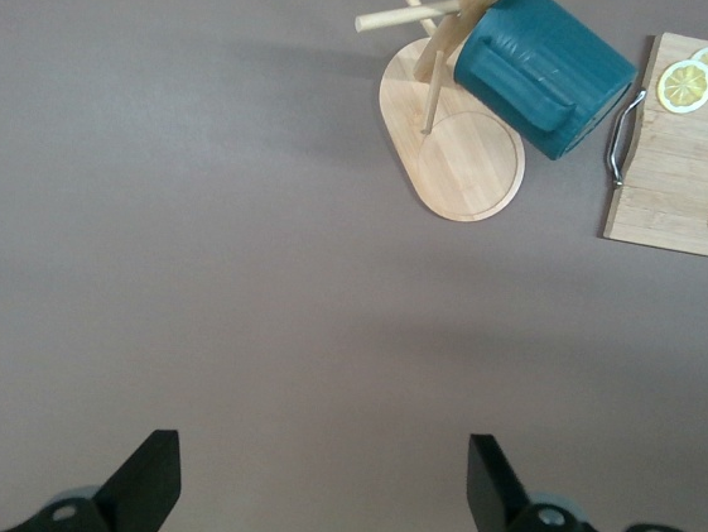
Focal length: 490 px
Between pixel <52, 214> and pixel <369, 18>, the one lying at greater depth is pixel <52, 214>.
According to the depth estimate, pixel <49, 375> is 24.3 inches from the camera.
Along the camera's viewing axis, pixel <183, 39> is 21.9 inches out.
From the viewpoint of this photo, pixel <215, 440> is 25.1 inches away.
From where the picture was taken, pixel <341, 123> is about 22.7 inches away.
